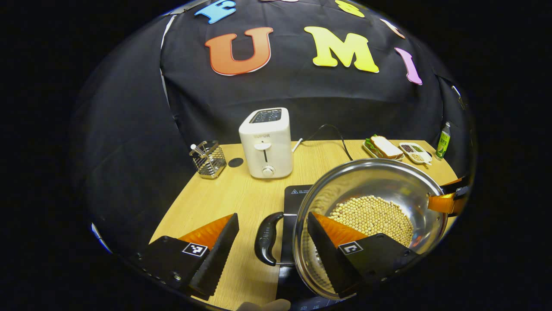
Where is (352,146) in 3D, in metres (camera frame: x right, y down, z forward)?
(0.302, -0.049, 0.470)

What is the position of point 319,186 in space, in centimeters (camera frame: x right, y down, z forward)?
(6.1, 4.5, 17.8)

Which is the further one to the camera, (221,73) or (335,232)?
(221,73)

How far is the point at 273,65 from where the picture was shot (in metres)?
0.44

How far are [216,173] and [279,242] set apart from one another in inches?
10.67

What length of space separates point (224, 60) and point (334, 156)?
607 millimetres

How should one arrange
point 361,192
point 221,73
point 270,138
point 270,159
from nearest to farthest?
point 361,192
point 270,138
point 270,159
point 221,73

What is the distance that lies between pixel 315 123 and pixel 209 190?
1.646 feet

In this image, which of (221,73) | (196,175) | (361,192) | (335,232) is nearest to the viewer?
(335,232)

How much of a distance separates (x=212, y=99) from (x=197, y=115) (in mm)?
118

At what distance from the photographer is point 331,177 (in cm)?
18.7

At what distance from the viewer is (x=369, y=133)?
56.5 cm

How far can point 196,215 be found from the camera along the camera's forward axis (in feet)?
0.85

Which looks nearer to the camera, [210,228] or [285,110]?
[210,228]

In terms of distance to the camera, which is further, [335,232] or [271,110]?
[271,110]

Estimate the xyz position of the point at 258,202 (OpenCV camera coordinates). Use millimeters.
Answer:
(-37, 115, 293)

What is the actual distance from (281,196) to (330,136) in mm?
421

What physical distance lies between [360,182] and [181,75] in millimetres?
772

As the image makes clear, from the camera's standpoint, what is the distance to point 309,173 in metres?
0.37

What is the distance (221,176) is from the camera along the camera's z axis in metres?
0.39

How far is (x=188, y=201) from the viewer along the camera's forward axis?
29.3 centimetres

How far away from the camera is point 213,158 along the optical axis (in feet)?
1.21

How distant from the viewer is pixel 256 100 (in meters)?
0.52
